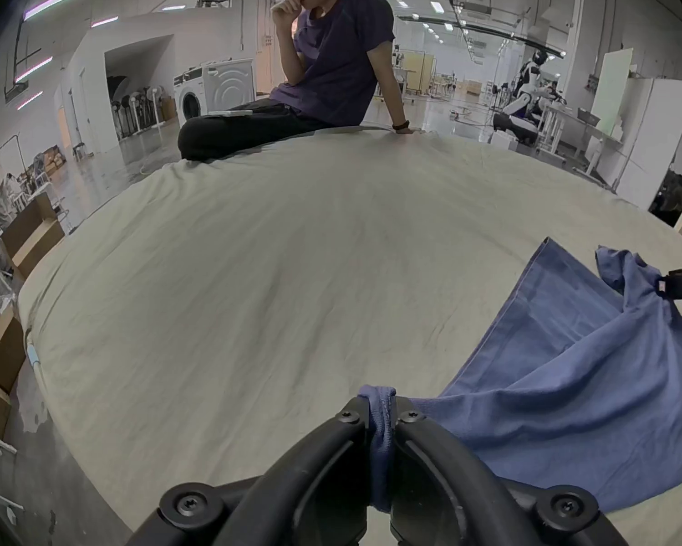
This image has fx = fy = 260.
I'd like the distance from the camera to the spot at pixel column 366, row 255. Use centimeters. ~33.2 cm
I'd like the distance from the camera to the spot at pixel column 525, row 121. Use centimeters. ~270.6 cm
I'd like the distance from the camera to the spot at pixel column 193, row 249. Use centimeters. ~35.1 cm
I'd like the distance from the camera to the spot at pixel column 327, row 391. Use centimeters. ~20.6 cm
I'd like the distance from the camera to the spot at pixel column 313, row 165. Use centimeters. ~56.1 cm
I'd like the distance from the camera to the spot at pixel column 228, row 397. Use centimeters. ~20.1 cm
